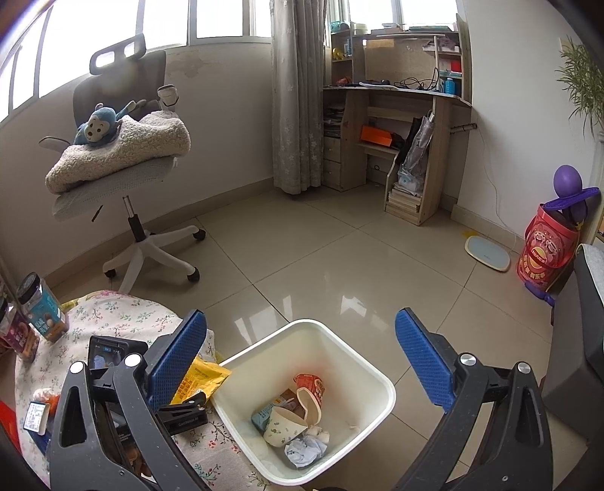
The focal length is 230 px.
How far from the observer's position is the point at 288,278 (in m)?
0.882

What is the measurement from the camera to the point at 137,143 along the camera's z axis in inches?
19.03

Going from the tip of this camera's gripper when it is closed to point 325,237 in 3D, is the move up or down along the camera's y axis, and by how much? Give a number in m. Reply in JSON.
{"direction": "up", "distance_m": 0.082}

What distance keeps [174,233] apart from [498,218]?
1.700 meters

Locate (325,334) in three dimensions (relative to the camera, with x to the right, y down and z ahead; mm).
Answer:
(38, 146, 371)

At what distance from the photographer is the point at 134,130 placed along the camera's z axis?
1.569 feet

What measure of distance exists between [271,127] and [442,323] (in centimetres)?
135.5

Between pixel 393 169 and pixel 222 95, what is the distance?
42.51 inches

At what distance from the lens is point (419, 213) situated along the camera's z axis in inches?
44.42

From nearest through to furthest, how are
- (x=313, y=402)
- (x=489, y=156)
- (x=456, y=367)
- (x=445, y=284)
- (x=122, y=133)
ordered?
(x=456, y=367), (x=313, y=402), (x=122, y=133), (x=445, y=284), (x=489, y=156)

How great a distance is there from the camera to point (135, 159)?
1.662 ft

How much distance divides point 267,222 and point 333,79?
49.18 inches

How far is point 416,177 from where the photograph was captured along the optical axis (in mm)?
1060

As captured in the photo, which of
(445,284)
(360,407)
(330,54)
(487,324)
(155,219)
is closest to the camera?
(360,407)

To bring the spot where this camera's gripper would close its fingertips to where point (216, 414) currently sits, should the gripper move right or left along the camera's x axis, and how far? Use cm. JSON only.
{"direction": "left", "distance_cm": 12.3}

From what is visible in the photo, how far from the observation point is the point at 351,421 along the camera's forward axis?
0.417m

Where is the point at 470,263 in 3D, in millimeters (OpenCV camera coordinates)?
(780, 75, 875)

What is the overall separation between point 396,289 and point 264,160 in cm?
117.9

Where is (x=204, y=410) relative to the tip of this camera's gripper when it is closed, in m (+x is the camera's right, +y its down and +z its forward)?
(-0.115, 0.155, 0.076)

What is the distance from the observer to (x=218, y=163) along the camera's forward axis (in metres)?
1.308

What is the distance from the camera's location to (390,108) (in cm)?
125.3

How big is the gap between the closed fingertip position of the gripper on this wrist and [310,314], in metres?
0.634

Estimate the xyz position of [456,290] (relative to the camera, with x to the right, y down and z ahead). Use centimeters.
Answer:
(60.2, 17.1, 75.7)

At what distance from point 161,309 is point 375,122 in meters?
1.623

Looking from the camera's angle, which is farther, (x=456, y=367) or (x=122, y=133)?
(x=122, y=133)

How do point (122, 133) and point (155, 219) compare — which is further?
point (155, 219)

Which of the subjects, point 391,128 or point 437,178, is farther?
point 391,128
